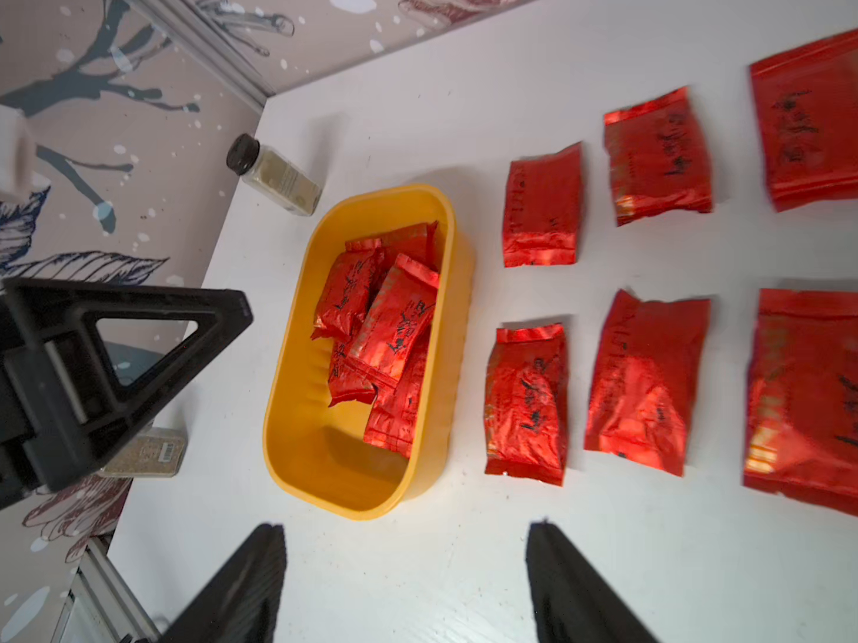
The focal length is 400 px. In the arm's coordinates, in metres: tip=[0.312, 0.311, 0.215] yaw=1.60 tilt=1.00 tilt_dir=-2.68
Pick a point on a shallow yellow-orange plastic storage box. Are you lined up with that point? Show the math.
Shallow yellow-orange plastic storage box: at (355, 478)
Spot straight below the gripper: (579, 516)
Error right in the picture: about -0.174 m
Error up in the picture: about 0.023 m
Picture right, in the arm's axes = (cos(yaw), sin(yaw)) = (cos(1.60), sin(1.60)) = (-0.029, 1.000)
Picture up, in the arm's axes = (-sin(yaw), cos(yaw)) = (-1.000, -0.029)
Move = error right * picture right + error up * picture up = -0.174 * (-0.029, 1.000) + 0.023 * (-1.000, -0.029) = (-0.018, -0.175) m
Target = tip + move = (0.312, 0.311) + (-0.018, -0.175) = (0.294, 0.136) m
Length of the move = sqrt((-0.018)^2 + (-0.175)^2) = 0.176 m
Lined up (within 0.02 m)? 0.176 >= 0.02, so no
